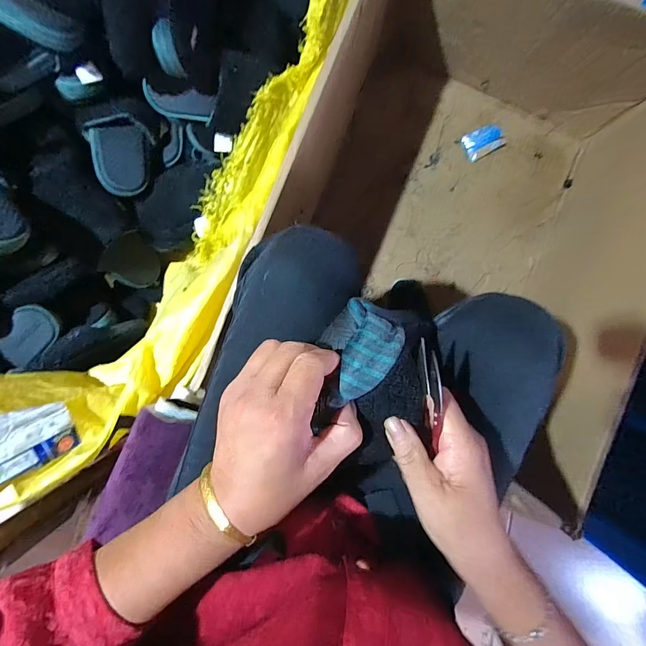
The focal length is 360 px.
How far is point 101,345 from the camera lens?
0.583 m

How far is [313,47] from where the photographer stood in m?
0.476

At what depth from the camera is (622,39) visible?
1.718 feet

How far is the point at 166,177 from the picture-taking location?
585mm

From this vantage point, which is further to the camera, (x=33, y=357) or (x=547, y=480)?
(x=33, y=357)

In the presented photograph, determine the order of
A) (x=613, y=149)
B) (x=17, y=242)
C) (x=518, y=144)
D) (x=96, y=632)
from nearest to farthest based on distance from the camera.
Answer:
(x=96, y=632)
(x=17, y=242)
(x=613, y=149)
(x=518, y=144)

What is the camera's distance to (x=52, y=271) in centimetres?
55.1

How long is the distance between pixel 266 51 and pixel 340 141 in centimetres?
20.1

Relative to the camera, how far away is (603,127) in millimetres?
697

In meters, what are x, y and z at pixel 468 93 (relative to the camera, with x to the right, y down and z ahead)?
(0.291, -0.460, 0.734)

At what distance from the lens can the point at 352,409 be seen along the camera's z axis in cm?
24.6

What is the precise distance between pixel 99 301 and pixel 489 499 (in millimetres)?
689

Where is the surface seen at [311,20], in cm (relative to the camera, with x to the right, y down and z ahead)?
(-1.5, -38.8, 46.7)

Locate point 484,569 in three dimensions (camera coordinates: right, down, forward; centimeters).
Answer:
(10.0, 15.3, 22.1)

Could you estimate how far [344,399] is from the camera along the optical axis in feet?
0.778

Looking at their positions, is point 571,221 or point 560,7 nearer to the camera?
point 560,7

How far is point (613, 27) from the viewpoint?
506 millimetres

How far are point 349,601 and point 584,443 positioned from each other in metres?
0.394

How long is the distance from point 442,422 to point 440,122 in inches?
27.46

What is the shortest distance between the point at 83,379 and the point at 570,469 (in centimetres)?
68.8

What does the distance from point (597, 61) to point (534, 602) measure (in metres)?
0.744

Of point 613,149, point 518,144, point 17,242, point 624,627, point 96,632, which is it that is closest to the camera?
point 96,632

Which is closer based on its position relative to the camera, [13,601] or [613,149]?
[13,601]
